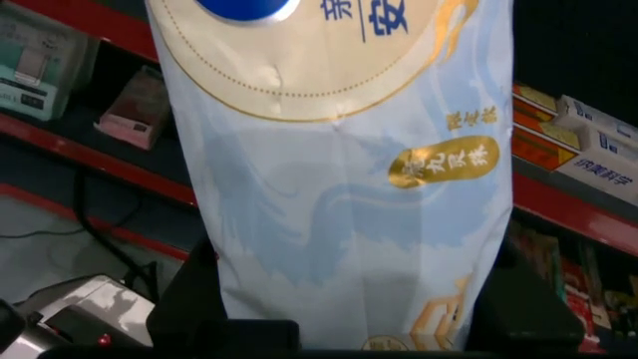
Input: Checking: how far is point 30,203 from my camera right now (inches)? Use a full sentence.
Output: The camera is separated from point 30,203 by 44 inches.
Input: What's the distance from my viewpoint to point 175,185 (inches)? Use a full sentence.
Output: Point 175,185 is at a depth of 30 inches.
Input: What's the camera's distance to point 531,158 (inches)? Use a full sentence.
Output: Point 531,158 is at a depth of 16 inches.
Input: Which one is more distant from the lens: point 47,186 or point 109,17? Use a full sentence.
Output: When point 47,186 and point 109,17 are compared by camera distance, the farther is point 47,186.
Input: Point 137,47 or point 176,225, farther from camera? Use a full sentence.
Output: Comparing point 176,225 and point 137,47, the more distant object is point 176,225.
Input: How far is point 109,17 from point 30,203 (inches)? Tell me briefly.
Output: Straight-line distance, point 109,17 to point 30,203: 42 inches.
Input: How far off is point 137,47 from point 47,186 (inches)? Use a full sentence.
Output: A string stretched from point 47,186 to point 137,47 would measure 38 inches.
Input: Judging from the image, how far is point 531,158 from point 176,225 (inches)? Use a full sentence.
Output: The vector from point 531,158 to point 176,225 has a length of 41 inches.
